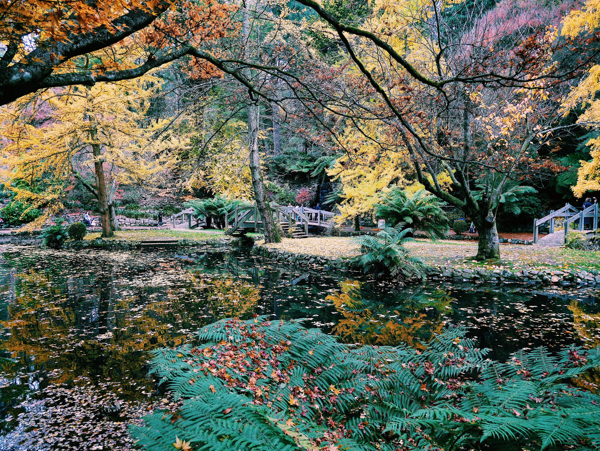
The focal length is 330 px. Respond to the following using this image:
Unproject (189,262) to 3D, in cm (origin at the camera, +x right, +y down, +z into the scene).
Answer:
(-363, 121, 1077)

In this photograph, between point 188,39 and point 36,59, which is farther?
point 188,39

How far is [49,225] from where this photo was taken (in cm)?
1670

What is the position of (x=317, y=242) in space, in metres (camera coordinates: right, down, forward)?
(0.71, 0.68, 13.13)

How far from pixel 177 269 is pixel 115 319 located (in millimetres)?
4358

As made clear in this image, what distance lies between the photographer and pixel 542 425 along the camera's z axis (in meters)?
1.38

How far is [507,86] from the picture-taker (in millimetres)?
2703

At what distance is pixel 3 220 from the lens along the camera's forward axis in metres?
19.4

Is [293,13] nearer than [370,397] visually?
No

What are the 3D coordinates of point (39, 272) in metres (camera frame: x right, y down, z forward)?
(-6.92, 1.26, 8.73)

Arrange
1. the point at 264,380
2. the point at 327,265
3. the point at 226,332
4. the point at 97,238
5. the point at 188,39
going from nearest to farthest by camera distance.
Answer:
1. the point at 264,380
2. the point at 226,332
3. the point at 188,39
4. the point at 327,265
5. the point at 97,238

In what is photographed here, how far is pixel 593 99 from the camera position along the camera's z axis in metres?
11.7

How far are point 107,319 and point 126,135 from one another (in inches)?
385

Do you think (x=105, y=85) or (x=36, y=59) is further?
(x=105, y=85)

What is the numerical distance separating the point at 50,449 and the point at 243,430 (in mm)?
1980

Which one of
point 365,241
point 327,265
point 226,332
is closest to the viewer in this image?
point 226,332

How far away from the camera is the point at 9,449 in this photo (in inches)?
92.1

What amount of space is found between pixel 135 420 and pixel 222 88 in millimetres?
12035

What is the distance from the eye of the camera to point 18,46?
2559 millimetres

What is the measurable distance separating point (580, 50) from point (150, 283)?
12441mm

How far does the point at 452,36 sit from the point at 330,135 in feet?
25.4

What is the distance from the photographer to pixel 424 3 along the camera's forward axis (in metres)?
7.35

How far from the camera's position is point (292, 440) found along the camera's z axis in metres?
1.35
